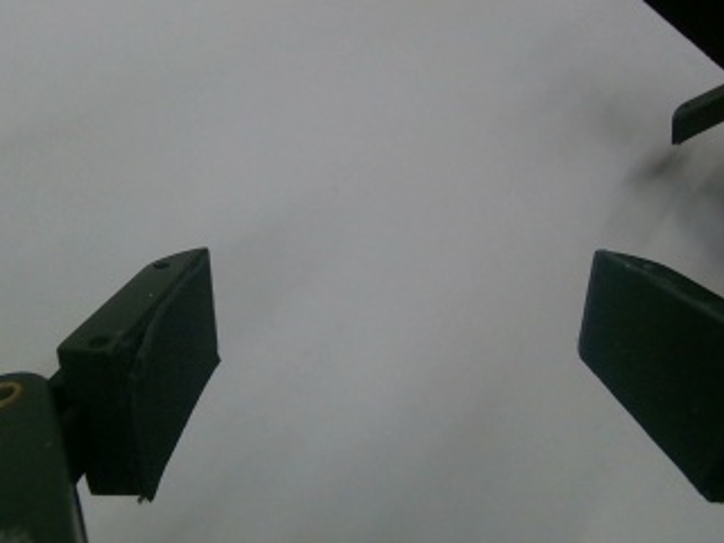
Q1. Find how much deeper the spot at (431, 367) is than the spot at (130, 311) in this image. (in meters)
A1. 0.137 m

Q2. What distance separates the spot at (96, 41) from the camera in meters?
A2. 0.223 m

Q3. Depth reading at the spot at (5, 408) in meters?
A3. 0.061 m

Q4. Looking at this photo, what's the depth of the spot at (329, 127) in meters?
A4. 0.250 m

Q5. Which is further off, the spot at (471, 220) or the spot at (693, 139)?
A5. the spot at (693, 139)

